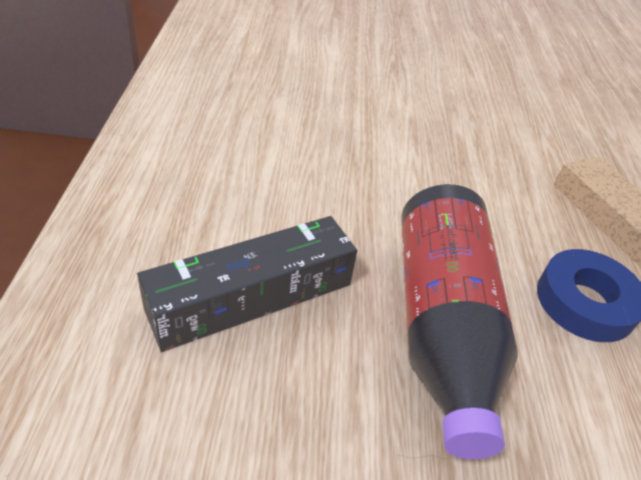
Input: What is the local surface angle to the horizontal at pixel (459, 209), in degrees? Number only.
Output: 0
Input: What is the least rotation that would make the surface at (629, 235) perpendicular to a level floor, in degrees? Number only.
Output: 0
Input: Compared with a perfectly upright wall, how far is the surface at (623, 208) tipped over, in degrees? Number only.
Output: 88
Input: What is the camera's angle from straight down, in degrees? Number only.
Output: 45
